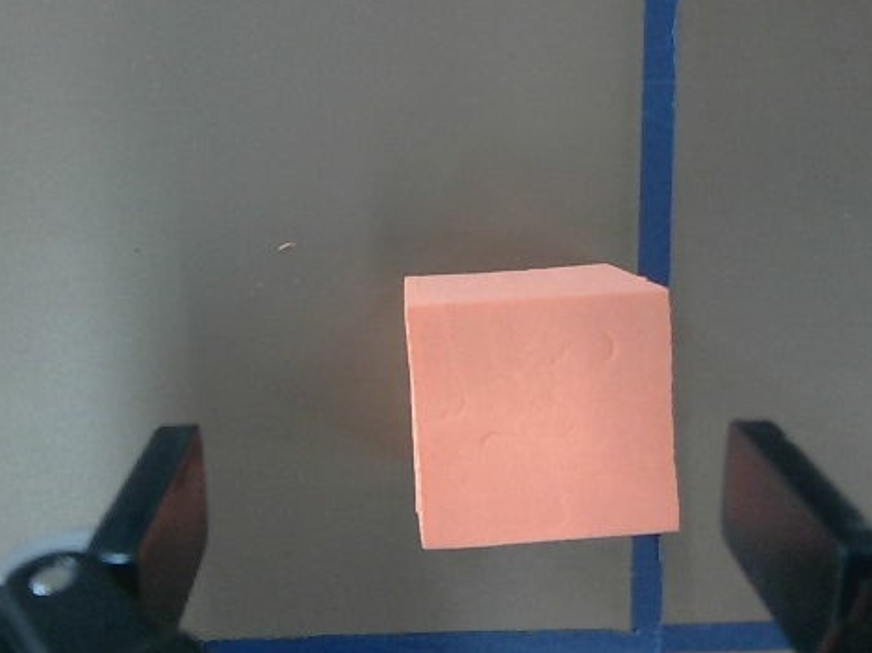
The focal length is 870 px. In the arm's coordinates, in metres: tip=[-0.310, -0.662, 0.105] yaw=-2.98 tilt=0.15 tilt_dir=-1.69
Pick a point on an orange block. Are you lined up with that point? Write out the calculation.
Orange block: at (538, 366)
Where the gripper would land: (444, 391)
Offset right in the picture ~ 0.022 m
Offset up in the picture ~ 0.006 m
Picture right, in the arm's axes = (cos(yaw), sin(yaw)) = (cos(-2.98), sin(-2.98)) = (-0.987, -0.161)
Picture up, in the arm's axes = (-sin(yaw), cos(yaw)) = (0.161, -0.987)
Move = offset right * picture right + offset up * picture up = 0.022 * (-0.987, -0.161) + 0.006 * (0.161, -0.987) = (-0.021, -0.009) m
Target = tip + move = (-0.310, -0.662) + (-0.021, -0.009) = (-0.331, -0.671) m
Distance to move = sqrt((-0.021)**2 + (-0.009)**2) = 0.023 m
Lined up (within 0.02 m)? 0.023 >= 0.02, so no
